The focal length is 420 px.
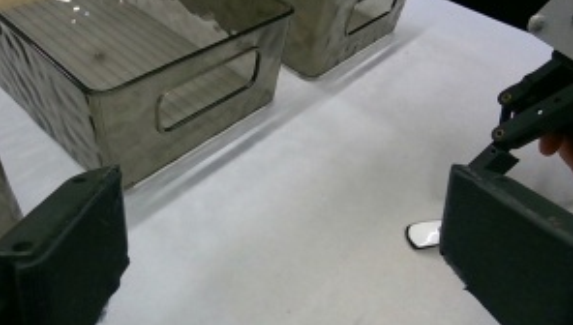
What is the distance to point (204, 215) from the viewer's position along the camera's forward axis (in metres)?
0.244

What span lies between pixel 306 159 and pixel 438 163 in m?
0.098

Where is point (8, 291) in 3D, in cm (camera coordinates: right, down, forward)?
(-4.2, 2.0, 6.0)

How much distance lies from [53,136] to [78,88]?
3.46 inches

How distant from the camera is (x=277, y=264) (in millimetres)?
232

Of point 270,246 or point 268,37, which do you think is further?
point 268,37

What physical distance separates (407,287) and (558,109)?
0.124 metres

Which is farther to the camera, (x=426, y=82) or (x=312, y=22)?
(x=426, y=82)

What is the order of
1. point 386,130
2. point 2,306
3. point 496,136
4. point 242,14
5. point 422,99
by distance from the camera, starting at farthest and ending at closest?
1. point 422,99
2. point 386,130
3. point 242,14
4. point 496,136
5. point 2,306

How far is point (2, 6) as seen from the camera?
0.353 metres

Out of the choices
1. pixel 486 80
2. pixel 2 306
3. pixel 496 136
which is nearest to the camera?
pixel 2 306

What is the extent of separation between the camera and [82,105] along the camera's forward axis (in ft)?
0.659

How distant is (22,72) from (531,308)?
0.271 metres

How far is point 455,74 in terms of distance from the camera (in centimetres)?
40.7

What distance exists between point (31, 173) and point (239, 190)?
0.126 metres

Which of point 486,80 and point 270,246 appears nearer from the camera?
point 270,246

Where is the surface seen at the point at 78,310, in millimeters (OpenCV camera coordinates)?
(-36, 26, 70)

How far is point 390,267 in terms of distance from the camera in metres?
0.243

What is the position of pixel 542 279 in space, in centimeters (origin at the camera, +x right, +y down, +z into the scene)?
(4.3, 2.0, 7.4)

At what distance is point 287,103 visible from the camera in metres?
0.331

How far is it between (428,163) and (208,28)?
0.666ft

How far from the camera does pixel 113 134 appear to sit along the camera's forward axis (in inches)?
8.27

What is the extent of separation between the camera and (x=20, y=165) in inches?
9.60
